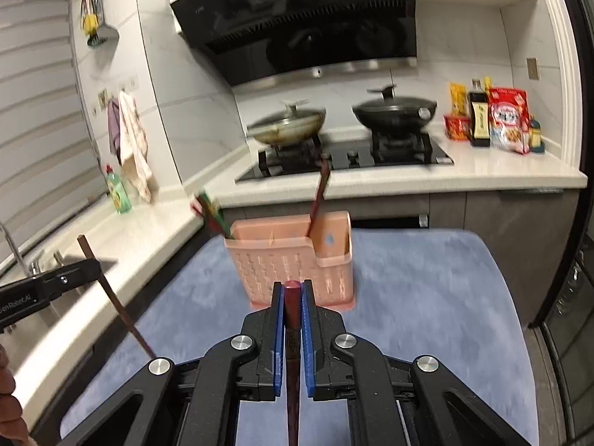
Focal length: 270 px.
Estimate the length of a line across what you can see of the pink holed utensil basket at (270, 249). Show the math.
Real size ≈ 17.7 cm
Edges: (236, 266), (351, 260)
Apparent size = √((351 - 236)² + (266 - 260)²) = 115 px
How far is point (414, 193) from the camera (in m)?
0.701
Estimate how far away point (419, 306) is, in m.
0.380
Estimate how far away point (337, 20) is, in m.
0.809
